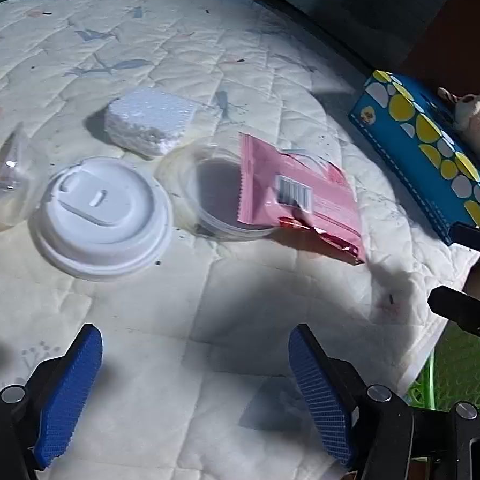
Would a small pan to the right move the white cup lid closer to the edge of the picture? yes
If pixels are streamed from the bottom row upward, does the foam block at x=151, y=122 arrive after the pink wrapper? yes
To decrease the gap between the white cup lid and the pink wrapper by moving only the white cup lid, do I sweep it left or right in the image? right
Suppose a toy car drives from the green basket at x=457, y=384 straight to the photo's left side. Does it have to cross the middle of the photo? yes
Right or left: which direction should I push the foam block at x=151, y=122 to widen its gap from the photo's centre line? left
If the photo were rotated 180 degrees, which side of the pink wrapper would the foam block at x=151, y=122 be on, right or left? right
